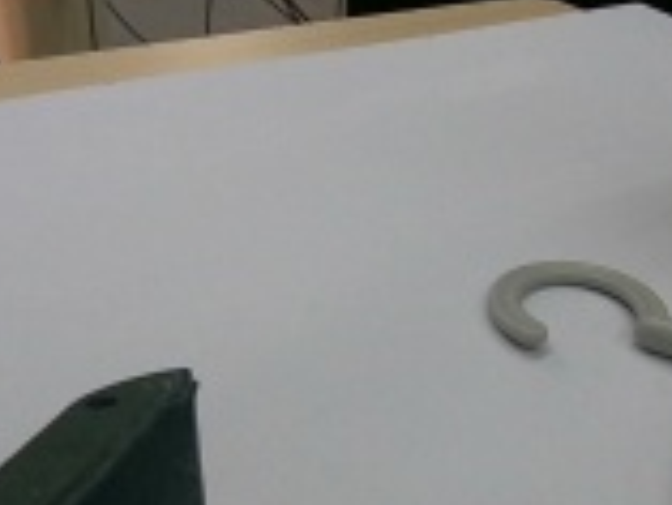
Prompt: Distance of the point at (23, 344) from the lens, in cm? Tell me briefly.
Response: 30.7 cm, roughly.

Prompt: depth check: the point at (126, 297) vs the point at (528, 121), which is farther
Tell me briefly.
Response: That would be the point at (528, 121).

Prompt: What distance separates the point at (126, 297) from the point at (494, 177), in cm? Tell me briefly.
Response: About 17.9 cm apart.

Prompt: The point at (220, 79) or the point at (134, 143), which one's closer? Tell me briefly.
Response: The point at (134, 143) is the nearer one.

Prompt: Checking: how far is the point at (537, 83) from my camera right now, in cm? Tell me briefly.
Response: It's 53.3 cm away.

